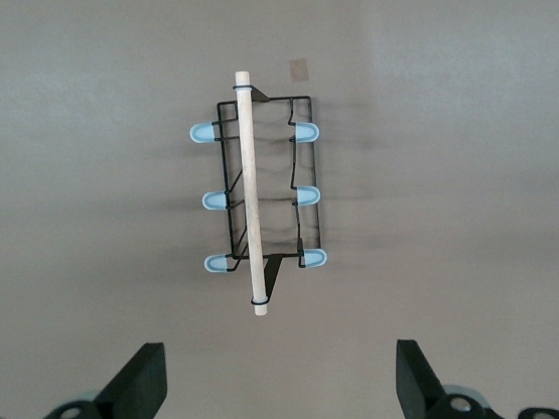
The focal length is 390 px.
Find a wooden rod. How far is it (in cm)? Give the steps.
Pixel: (250, 196)
Opposite edges: (242, 71), (259, 315)
Span in the image = sqrt((259 - 242)^2 + (315 - 71)^2) = 245 px
Real span: about 24.6 cm
Distance from the camera = focal length * real span / span in the image = 390 * 24.6 / 245 = 39.2 cm
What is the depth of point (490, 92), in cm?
53.5
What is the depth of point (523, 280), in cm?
58.0
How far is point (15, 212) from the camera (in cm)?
57.8
